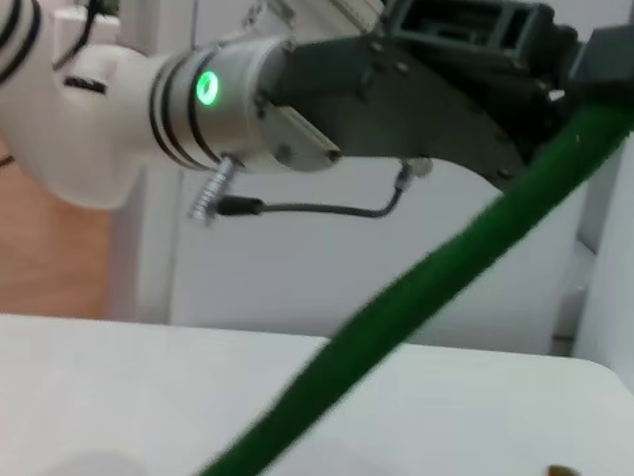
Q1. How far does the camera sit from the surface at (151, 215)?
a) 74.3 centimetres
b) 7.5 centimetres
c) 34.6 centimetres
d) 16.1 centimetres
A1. a

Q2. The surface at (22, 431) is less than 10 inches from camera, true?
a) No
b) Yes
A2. a

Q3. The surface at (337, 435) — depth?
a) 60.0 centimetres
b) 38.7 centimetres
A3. a

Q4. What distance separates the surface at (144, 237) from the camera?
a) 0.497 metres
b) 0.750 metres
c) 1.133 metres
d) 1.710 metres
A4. b

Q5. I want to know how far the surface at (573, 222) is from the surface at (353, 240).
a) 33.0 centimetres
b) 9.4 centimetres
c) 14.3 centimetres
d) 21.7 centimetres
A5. d

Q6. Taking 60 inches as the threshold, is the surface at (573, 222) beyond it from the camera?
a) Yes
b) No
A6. b

